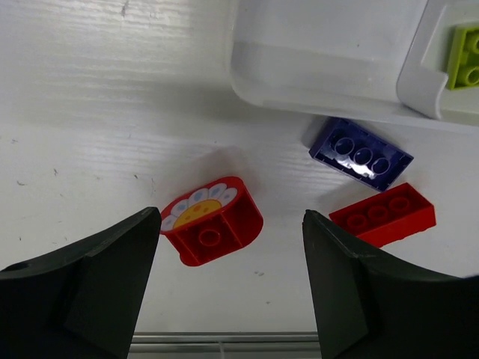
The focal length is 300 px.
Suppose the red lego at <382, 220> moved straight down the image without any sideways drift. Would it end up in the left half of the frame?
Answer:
no
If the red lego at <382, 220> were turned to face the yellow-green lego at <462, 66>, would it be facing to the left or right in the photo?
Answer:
right
